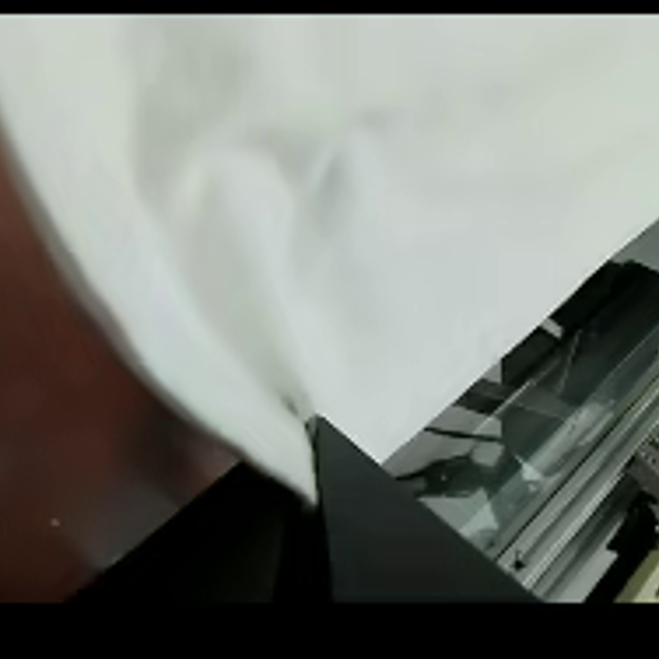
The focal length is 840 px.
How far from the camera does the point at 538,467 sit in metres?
0.451

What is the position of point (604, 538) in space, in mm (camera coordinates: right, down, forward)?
(214, 163, 665)

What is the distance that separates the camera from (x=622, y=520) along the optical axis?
682 mm

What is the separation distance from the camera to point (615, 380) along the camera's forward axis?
0.496m

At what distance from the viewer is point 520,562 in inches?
19.15

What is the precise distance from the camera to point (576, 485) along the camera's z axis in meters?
0.523

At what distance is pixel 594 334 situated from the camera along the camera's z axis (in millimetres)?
461

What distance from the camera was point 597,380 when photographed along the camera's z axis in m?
0.466

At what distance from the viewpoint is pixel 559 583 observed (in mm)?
613

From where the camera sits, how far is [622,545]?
0.704 m
